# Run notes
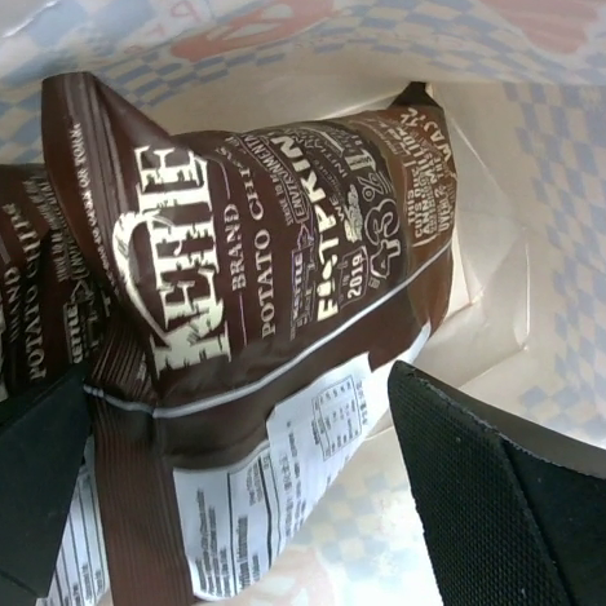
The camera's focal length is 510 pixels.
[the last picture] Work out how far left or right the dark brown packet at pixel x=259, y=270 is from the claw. For the dark brown packet at pixel x=259, y=270: 0.6 centimetres to the right.
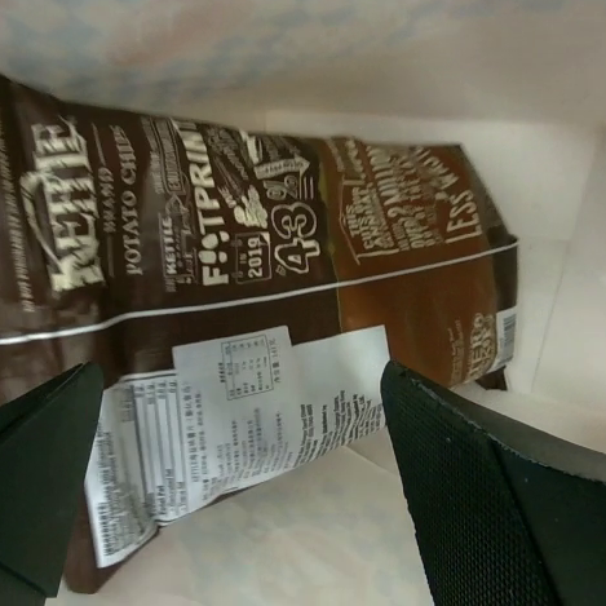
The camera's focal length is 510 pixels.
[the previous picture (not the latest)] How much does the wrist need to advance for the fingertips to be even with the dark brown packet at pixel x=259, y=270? About 1.0 centimetres.
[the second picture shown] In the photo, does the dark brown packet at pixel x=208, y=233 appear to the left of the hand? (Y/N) Y
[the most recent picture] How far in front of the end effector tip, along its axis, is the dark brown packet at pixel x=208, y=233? 5.9 centimetres ahead.
